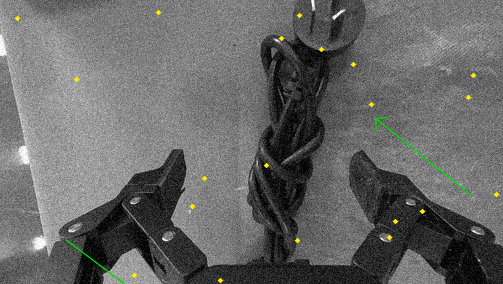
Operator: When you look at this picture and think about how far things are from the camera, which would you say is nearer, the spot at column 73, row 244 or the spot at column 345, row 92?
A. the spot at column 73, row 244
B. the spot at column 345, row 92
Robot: A
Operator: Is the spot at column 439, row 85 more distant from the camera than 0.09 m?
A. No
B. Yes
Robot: B
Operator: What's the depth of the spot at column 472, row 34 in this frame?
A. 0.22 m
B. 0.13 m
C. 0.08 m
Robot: B
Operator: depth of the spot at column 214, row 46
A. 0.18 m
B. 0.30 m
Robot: A
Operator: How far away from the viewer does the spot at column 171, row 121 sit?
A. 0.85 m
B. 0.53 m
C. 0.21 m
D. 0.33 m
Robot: C
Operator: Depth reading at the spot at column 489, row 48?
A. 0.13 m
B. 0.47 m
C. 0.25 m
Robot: A
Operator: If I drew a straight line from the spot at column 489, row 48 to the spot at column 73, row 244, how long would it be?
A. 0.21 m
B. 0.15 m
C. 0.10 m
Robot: A
